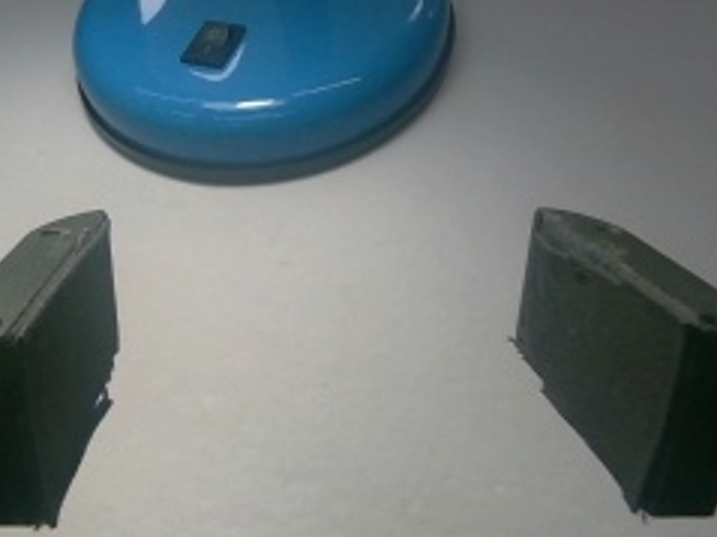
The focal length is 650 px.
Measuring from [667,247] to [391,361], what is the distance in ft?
0.28

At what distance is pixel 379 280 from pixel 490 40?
0.11 m

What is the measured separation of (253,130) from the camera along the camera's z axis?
0.665 feet

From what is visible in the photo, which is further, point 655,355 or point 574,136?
point 574,136

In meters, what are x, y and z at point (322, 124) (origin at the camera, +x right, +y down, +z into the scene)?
(-0.012, -0.046, 0.206)

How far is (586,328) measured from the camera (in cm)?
9.1

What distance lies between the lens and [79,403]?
0.260ft

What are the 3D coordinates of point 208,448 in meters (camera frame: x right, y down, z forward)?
(-0.039, 0.046, 0.165)

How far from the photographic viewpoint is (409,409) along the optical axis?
17.1cm

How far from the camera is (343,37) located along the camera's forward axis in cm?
21.6

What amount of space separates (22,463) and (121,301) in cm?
12.7

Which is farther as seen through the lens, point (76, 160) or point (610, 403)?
point (76, 160)

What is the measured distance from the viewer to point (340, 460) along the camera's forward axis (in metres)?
0.16

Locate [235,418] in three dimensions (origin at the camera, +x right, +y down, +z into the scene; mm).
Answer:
(-33, 39, 169)

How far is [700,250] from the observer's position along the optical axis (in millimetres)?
197

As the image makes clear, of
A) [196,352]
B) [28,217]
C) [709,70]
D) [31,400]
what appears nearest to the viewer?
[31,400]

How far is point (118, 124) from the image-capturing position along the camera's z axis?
21.4 cm

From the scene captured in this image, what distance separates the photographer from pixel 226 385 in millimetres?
175

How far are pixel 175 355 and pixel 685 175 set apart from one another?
0.533ft

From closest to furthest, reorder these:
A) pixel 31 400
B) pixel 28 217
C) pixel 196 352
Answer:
pixel 31 400, pixel 196 352, pixel 28 217

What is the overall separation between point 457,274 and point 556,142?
0.06 metres

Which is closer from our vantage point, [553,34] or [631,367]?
[631,367]
